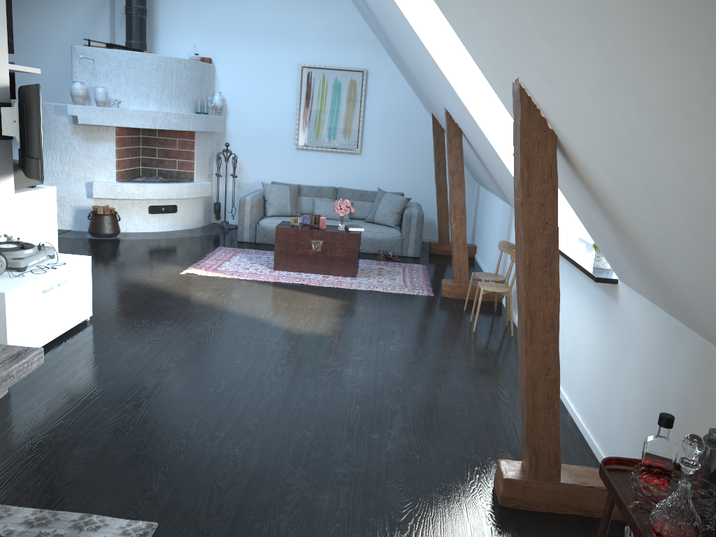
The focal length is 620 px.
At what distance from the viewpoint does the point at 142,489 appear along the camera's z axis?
8.96ft

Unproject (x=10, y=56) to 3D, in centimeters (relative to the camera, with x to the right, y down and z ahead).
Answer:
(-501, -305, 893)

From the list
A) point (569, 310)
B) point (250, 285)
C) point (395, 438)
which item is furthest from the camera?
point (250, 285)

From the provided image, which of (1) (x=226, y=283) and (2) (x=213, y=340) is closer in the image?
(2) (x=213, y=340)

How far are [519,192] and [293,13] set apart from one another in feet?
23.7

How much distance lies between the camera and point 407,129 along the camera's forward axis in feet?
29.5

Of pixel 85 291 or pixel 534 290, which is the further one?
pixel 85 291

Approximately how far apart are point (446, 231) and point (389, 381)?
4.57 m

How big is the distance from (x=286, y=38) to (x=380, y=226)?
3.06 meters

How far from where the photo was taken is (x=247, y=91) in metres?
9.02

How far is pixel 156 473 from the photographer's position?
2.87 meters

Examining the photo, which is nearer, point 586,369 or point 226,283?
point 586,369

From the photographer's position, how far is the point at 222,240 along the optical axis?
8188 millimetres

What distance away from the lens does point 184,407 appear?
3.51 m

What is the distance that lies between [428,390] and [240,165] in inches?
242

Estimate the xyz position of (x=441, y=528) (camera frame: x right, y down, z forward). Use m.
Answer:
(0.36, 1.10, 2.64)

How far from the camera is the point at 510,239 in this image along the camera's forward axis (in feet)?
20.4

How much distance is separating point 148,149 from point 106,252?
2271 mm

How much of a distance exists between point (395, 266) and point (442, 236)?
1.23 metres

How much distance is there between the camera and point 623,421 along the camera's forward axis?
10.0ft

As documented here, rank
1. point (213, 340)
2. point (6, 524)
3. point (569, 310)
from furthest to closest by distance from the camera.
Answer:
point (213, 340), point (569, 310), point (6, 524)

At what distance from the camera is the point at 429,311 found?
18.9 feet

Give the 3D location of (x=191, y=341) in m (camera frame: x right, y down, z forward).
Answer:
(-1.21, 0.53, 4.53)
